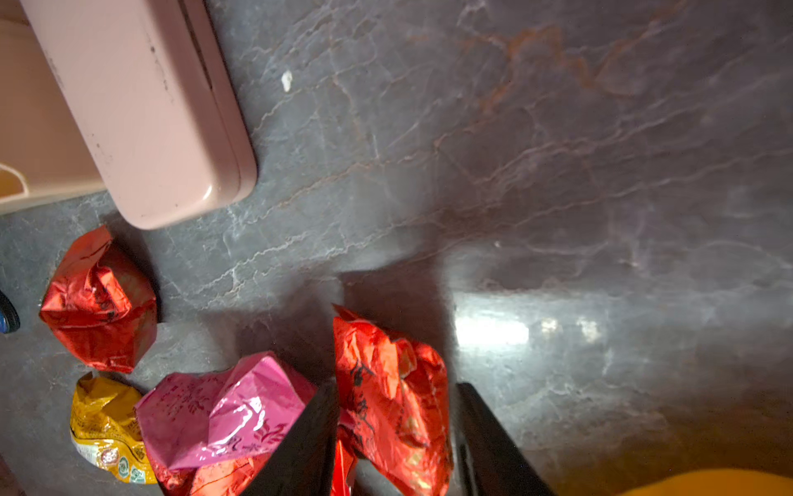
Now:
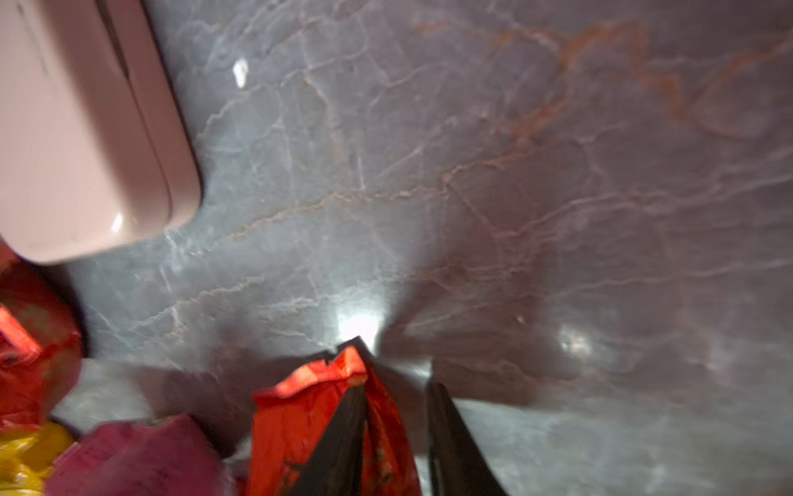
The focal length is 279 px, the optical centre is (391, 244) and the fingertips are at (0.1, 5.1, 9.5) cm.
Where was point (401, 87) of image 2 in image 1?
[401, 82]
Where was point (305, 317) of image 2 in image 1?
[337, 264]
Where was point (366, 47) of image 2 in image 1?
[376, 55]
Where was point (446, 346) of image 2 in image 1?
[444, 273]
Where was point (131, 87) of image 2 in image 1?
[214, 96]
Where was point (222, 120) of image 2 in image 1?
[273, 117]
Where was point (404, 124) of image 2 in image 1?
[405, 107]
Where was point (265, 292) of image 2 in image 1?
[305, 246]
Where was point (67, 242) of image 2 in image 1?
[172, 208]
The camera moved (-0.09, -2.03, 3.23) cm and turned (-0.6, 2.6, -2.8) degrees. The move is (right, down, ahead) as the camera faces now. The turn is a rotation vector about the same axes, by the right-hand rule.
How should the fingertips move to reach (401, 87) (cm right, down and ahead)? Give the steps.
Match in image 1: (401, 82)
Lens distortion: small
Without the rotation = (401, 82) rotated by (0.6, -2.6, 2.8) degrees = (396, 79)
Disparity in y = 79 − 87 = -8 px, too small to triangulate
Depth ≈ 7.6 cm
Right of the camera ≈ 0.3 cm
Down from the camera ≈ -4.0 cm
From the fingertips = (right, down, depth) − fingertips = (0.3, -4.0, 7.6) − (0.1, 5.1, 9.5) = (0.2, -9.1, -1.9) cm
Would closing now pinch that exact spot? no
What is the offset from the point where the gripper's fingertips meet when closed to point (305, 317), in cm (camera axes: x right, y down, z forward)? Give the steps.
Match in image 1: (337, 264)
Lens distortion: small
Without the rotation = (337, 264) rotated by (0.6, -2.6, 2.8) degrees = (323, 258)
Disparity in y = 258 − 317 = -59 px
Pixels from centre = 258 − 244 = 14 px
Depth = (focal length × move down − pixels from centre × move ahead) / disparity = (279 × (-2.03) − 14 × 3.23) / (-59) = (-566.37 − 45.22) / (-59) = -611.59 / (-59) = 10.4 cm
Right of the camera ≈ -3.2 cm
Down from the camera ≈ 2.5 cm
From the fingertips = (right, down, depth) − fingertips = (-3.2, 2.5, 10.4) − (0.1, 5.1, 9.5) = (-3.3, -2.6, 0.9) cm
Would closing now pinch that exact spot? no
